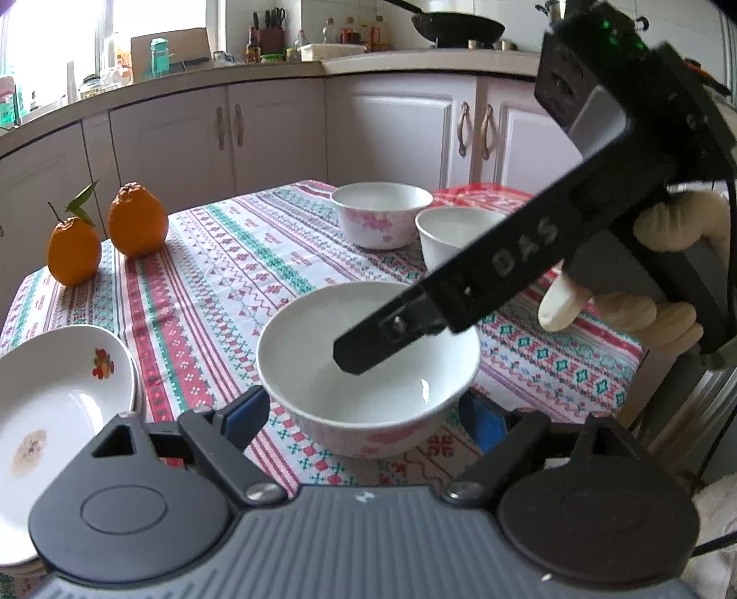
[request] At what distance from the camera does the spot at pixel x=93, y=337 appear?
[reply] 17.8 cm.
[request] Depth to the spot at pixel x=366, y=107, please.
[reply] 96.2 cm.
[request] how about the spot at pixel x=133, y=96, is it farther than 40 cm from the camera
True or false?
[reply] True.
[request] Tell me the depth offset from the spot at pixel x=340, y=469 to the spot at pixel x=623, y=366.
[reply] 4.8 cm.
[request] Distance from camera: which is greater, the spot at pixel x=340, y=73 or the spot at pixel x=80, y=288?
[reply] The spot at pixel x=340, y=73.
[request] What's the spatial distance between the spot at pixel x=623, y=366 and the spot at pixel x=366, y=107?
[reply] 104.2 cm.
